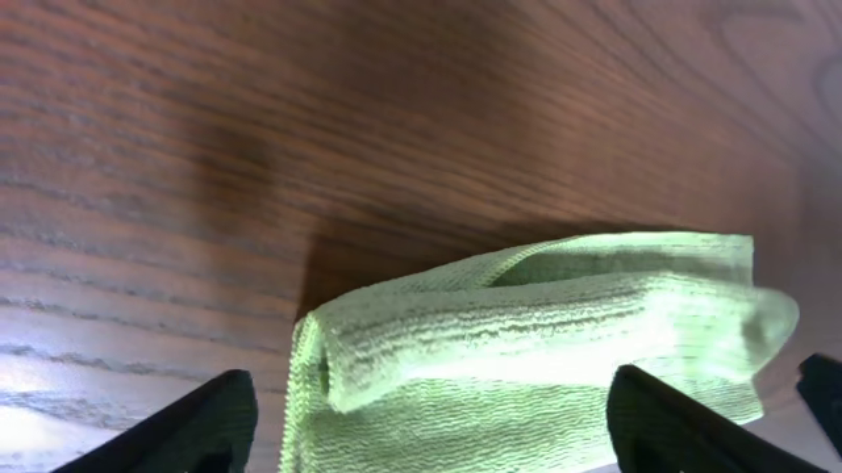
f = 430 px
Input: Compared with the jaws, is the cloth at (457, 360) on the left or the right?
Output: right
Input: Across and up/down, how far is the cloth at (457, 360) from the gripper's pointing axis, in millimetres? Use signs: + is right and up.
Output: [12, -31]
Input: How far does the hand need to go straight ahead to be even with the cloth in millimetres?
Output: 43
